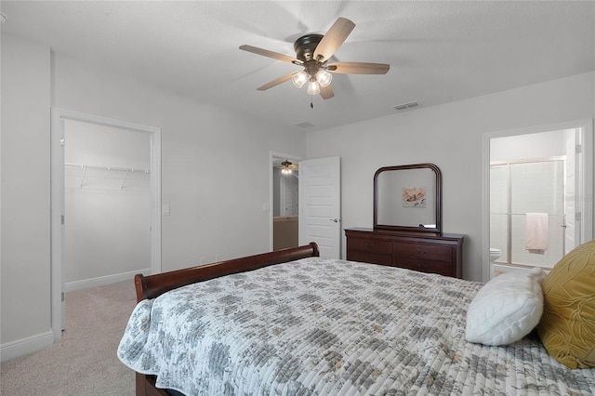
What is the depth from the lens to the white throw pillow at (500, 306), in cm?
103.7
